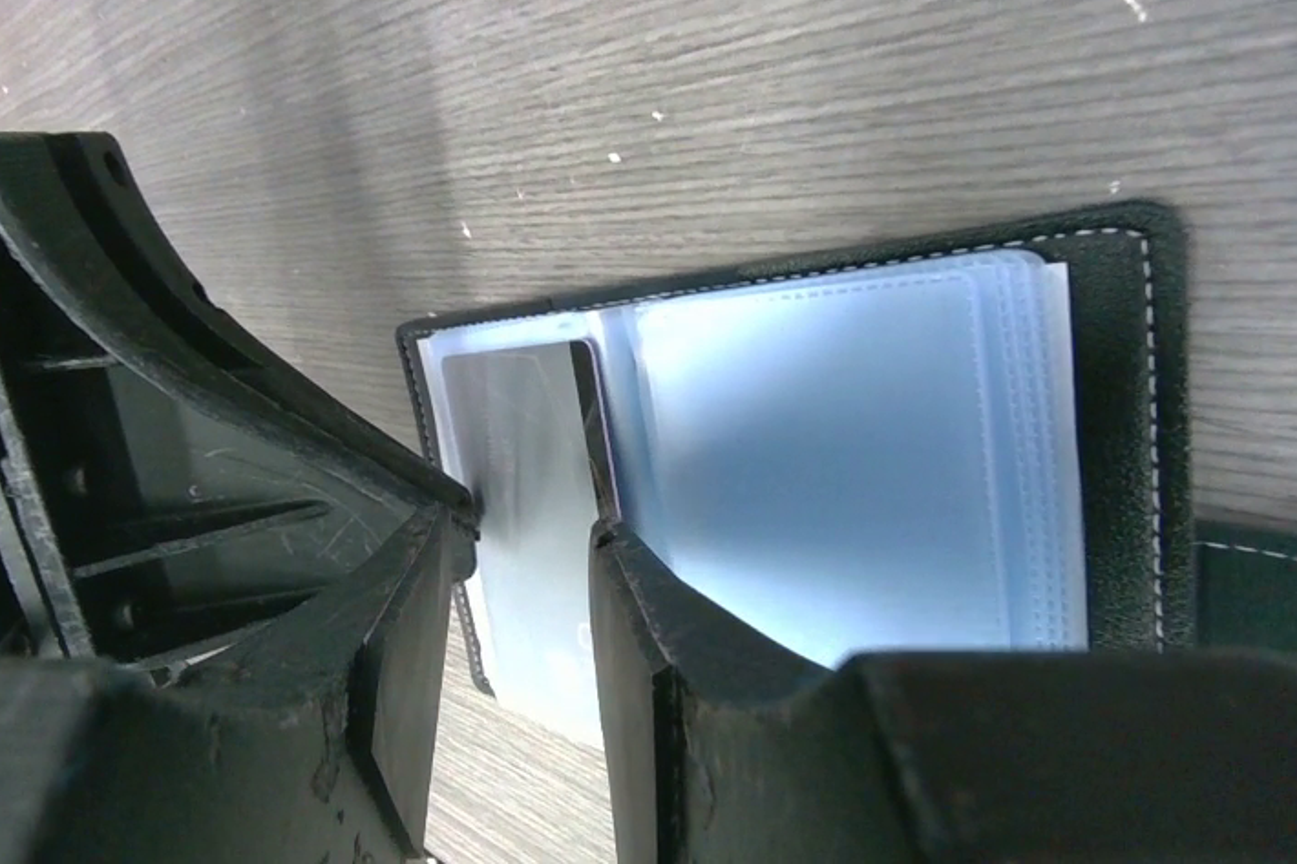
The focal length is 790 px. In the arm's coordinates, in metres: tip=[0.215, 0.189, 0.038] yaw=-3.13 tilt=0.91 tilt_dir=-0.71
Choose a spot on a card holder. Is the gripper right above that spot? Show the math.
Card holder: pixel (1115, 242)
Where the gripper would land: (595, 496)
Error right in the image ≈ 0.079 m
Error up in the image ≈ 0.057 m
Image right, in the arm's axes = (cos(yaw), sin(yaw)) = (cos(-3.13), sin(-3.13)) = (-1.000, -0.012)
Image up, in the arm's axes = (-sin(yaw), cos(yaw)) = (0.012, -1.000)
Move = error right · image right + error up · image up = 0.079 · (-1.000, -0.012) + 0.057 · (0.012, -1.000) = (-0.078, -0.058) m
Target = tip + move = (0.215, 0.189) + (-0.078, -0.058) = (0.137, 0.131) m
Length of the move = √((-0.078)² + (-0.058)²) = 0.097 m
Lined up (within 0.02 m)? 0.097 ≥ 0.02, so no
